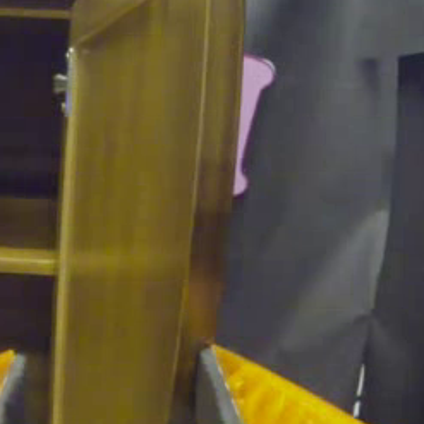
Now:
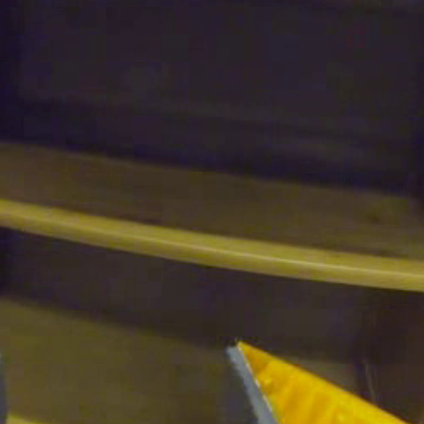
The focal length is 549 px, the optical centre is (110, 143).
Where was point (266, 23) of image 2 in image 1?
out of view
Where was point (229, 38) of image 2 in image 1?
out of view
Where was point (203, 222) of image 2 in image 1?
out of view
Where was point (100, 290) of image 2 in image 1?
out of view
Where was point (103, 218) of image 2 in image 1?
out of view
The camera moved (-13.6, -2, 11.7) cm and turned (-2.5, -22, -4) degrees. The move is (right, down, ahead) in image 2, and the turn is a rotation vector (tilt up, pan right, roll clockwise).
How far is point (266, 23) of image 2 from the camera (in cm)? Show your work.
Match in image 1: out of view, so can't triangulate
Depth by eye ≈ 61.8 cm
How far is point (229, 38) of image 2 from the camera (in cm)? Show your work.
Match in image 1: out of view, so can't triangulate
Depth by eye ≈ 63.4 cm
